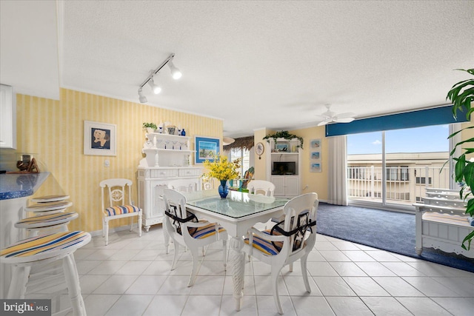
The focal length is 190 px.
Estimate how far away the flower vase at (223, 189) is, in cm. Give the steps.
Opposite edges: (223, 179), (223, 198)
True size: about 23.0 cm
Apparent size = 198 - 179 = 19 px
Distance = focal length * true size / apparent size = 190 * 23.0 / 19 = 230.0 cm
